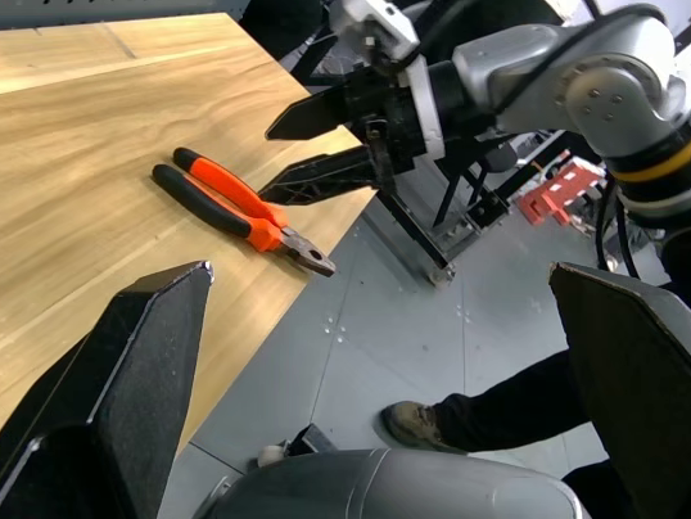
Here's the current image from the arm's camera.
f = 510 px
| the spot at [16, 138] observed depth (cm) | 31.6 |
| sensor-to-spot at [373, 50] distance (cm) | 28.5 |
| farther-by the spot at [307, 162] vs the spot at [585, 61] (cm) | 9.3 |
